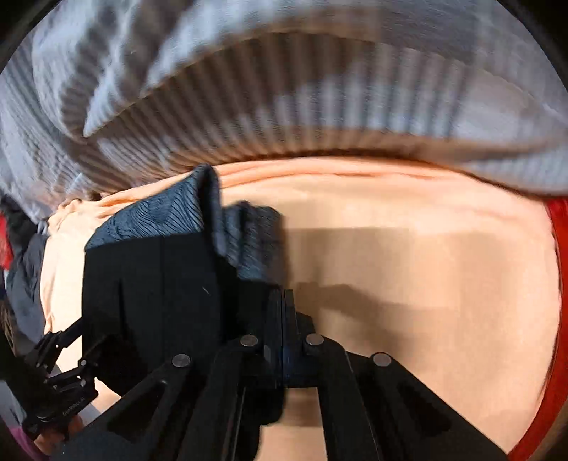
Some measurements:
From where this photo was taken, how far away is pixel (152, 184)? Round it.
22 centimeters
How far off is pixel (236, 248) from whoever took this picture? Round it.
14 centimeters
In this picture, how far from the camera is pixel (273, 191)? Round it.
19 centimeters
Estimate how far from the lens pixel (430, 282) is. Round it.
14 centimeters
